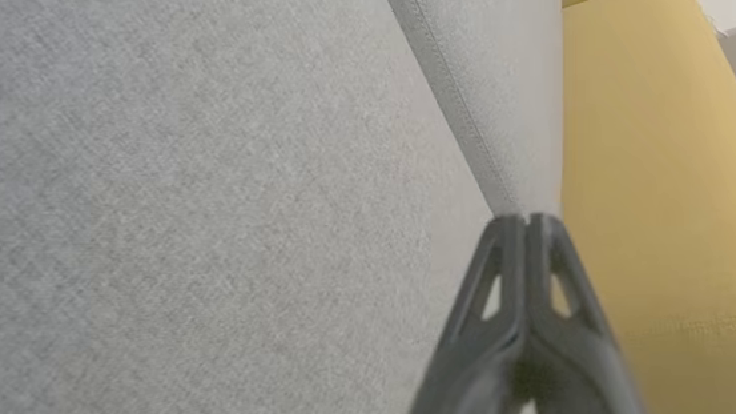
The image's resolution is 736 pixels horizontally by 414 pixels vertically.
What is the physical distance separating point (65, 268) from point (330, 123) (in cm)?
14.3

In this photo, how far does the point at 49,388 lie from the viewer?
0.172 m

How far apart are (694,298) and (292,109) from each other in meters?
0.641

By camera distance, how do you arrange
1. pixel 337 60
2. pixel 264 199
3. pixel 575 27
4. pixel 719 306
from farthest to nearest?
pixel 575 27 → pixel 719 306 → pixel 337 60 → pixel 264 199

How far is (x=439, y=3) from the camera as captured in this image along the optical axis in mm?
608

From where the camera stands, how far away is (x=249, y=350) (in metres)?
0.225

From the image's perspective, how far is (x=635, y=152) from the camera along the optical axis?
99.3 cm

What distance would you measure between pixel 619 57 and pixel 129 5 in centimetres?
122.2

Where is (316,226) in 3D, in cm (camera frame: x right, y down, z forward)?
(-1.9, 0.8, 26.9)

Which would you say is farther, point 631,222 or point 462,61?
point 631,222

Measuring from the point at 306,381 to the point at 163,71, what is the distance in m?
0.115

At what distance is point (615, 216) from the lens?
0.902m

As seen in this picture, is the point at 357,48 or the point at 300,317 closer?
the point at 300,317

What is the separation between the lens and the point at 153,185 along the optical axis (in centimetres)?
20.8

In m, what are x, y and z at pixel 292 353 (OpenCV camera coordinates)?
(-0.025, 0.051, 0.242)

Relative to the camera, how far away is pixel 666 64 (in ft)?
3.825

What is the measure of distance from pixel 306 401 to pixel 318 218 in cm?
7.0

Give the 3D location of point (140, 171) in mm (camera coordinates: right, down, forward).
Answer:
(-63, -11, 205)

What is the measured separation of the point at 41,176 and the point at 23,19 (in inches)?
1.63

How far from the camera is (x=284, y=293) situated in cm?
24.5

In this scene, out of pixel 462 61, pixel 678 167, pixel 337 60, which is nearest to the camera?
pixel 337 60

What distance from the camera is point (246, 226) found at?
23.7 cm

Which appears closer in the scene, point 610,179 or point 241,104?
point 241,104
